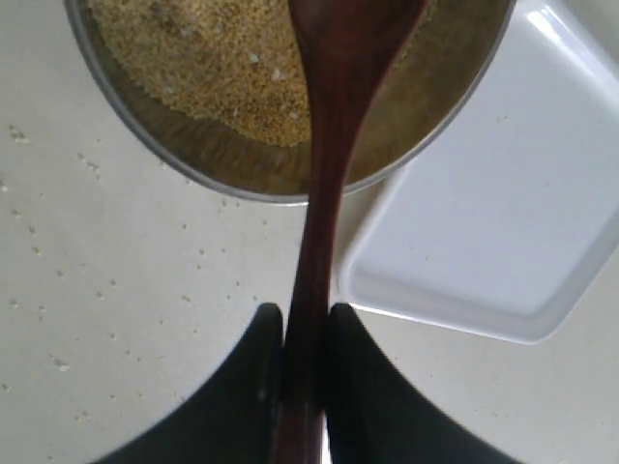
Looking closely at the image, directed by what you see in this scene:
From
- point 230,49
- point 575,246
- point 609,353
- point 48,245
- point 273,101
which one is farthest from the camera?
point 609,353

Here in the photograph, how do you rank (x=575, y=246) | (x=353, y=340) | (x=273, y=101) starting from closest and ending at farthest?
(x=353, y=340), (x=273, y=101), (x=575, y=246)

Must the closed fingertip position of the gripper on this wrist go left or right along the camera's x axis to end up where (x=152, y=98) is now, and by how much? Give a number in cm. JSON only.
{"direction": "left", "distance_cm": 4.7}

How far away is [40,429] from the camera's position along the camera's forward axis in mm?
234

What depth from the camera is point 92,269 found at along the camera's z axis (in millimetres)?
208

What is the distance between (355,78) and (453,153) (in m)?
0.176

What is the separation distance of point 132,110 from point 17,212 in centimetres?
9.4

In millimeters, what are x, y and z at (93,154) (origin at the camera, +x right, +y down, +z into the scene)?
(-83, -22, 186)

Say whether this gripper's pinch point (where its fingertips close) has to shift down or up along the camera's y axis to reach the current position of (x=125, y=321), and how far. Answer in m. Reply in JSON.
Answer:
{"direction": "down", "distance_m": 0.020}

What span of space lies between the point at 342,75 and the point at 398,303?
220 mm

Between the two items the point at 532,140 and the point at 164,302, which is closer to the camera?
the point at 164,302

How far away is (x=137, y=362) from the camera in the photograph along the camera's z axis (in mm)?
242

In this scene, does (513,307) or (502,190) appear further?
(513,307)

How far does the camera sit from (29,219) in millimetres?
187

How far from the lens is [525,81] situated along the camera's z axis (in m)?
0.270

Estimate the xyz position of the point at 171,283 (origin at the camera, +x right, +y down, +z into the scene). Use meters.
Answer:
(-0.065, 0.035, 0.229)

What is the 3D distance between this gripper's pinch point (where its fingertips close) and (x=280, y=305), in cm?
15.0

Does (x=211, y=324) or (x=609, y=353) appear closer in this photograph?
(x=211, y=324)

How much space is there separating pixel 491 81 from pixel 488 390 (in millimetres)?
292

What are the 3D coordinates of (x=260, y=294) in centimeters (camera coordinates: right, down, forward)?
(-2.5, 4.5, 25.8)

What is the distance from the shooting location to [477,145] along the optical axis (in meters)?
0.277

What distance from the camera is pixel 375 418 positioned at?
0.071m

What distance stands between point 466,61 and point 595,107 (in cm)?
19.0

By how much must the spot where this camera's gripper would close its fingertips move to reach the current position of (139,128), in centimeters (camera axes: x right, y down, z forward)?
(-4.3, -5.3, 0.4)

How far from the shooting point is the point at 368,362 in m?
0.088

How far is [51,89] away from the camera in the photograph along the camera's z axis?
6.71 inches

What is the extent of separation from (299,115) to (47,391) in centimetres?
17.6
